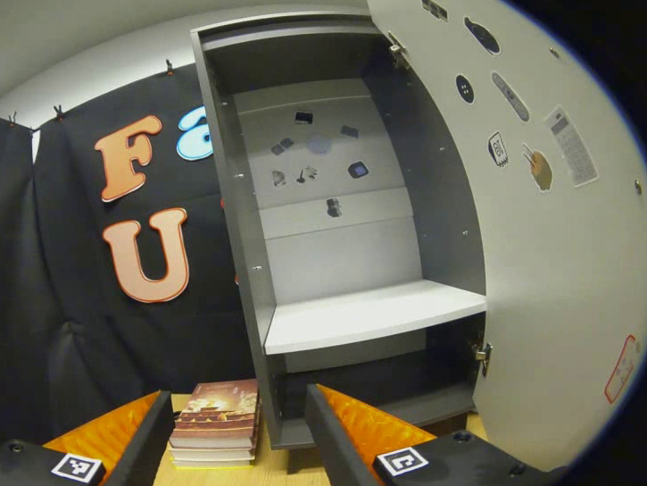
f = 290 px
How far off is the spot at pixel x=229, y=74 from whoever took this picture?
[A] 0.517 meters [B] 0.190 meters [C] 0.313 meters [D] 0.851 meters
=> [A]
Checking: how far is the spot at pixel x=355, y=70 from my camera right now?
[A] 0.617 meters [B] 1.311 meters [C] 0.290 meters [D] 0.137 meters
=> [A]
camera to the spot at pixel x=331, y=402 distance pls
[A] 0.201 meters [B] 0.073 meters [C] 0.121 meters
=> [C]
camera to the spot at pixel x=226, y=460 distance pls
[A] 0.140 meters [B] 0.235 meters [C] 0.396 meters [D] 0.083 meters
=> [C]
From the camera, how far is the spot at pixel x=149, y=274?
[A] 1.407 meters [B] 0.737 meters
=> [B]
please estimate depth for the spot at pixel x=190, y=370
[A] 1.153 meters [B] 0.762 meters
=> [B]
